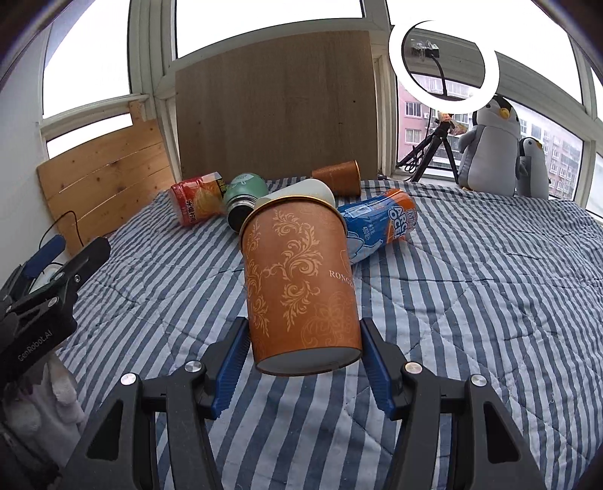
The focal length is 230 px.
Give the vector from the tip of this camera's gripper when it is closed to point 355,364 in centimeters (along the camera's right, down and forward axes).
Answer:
(4.0, 4.3, 3.5)

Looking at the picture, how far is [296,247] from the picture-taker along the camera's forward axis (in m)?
0.106

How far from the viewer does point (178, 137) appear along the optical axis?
1.802 ft

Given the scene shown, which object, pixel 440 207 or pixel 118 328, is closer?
pixel 118 328

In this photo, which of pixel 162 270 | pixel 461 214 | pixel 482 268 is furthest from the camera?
pixel 461 214

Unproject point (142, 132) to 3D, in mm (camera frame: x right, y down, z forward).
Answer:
(-498, -401, 513)

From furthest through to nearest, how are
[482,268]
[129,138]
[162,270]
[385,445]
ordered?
1. [129,138]
2. [162,270]
3. [482,268]
4. [385,445]

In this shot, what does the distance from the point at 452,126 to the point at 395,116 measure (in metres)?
0.153

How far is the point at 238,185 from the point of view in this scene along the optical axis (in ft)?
1.114

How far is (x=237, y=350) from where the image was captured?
9.1cm

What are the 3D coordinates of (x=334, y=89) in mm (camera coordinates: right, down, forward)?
(73, -390, 419)

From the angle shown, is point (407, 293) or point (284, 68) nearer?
point (407, 293)

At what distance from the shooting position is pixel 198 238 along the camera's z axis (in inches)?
14.08

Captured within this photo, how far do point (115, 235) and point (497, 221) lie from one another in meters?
0.825

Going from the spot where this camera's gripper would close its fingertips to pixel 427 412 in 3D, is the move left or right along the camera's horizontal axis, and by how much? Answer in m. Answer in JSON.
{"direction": "right", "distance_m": 0.037}

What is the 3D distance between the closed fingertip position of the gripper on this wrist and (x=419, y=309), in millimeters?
133

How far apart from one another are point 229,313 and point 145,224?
38.8 centimetres

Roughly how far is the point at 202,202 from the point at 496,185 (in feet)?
2.210

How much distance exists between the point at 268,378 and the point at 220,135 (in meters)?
0.591

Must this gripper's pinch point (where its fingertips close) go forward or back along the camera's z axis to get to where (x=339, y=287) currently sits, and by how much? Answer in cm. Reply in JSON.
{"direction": "back", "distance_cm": 2.8}

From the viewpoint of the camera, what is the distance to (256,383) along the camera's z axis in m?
0.158

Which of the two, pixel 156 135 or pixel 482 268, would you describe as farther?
pixel 156 135

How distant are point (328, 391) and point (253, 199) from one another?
265 millimetres

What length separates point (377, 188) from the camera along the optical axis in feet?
1.480

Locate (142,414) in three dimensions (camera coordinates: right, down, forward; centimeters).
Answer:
(-5.3, 5.1, 5.1)

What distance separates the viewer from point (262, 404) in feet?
0.470

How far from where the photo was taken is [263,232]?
0.116 meters
